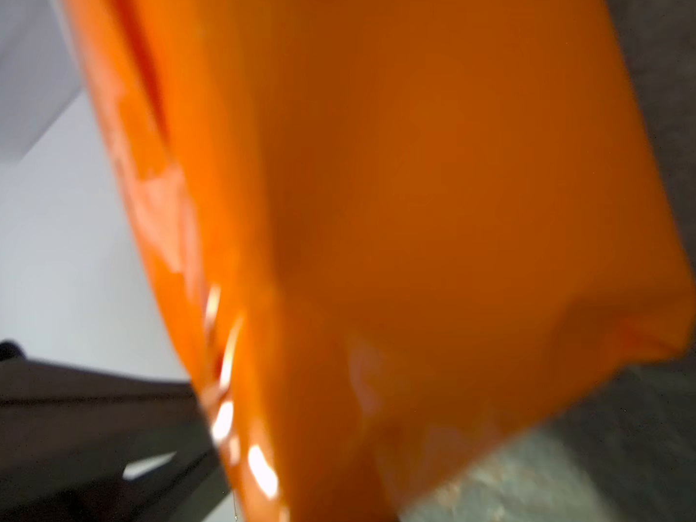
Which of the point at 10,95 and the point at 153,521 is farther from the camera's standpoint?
the point at 10,95

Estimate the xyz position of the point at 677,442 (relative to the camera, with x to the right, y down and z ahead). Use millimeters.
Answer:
(61, 32, 67)

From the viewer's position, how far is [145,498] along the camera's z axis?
0.310ft

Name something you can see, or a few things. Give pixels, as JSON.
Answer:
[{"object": "paper", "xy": [405, 203]}]

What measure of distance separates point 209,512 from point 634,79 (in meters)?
0.137

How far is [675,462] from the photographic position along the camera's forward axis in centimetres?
6.7

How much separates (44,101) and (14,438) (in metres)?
0.595

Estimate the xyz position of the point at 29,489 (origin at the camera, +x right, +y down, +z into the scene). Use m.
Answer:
(-0.068, 0.046, 0.065)

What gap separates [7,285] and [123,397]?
56.6cm

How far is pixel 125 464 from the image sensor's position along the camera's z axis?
76 mm

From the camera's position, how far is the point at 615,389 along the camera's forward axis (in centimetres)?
7.4

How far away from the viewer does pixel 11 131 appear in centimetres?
43.4

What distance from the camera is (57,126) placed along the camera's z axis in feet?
1.501

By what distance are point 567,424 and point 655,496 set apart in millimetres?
17

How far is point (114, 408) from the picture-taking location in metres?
0.080

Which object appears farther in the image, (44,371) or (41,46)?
(41,46)

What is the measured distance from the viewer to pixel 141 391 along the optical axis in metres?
0.086
